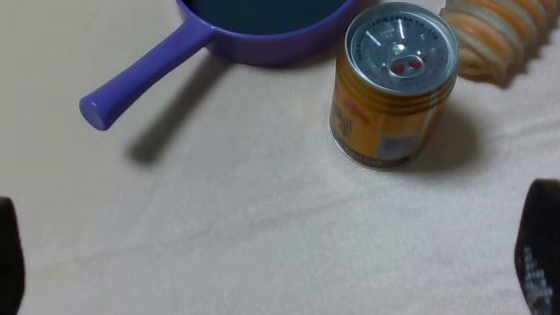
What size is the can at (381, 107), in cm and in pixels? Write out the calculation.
Real span ≈ 10.5 cm
Opposite edges: (362, 163), (418, 6)
Apparent span = sqrt((418 - 362)^2 + (163 - 6)^2) = 167 px
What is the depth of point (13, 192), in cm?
39.2
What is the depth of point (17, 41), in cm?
45.5
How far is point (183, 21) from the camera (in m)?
0.416
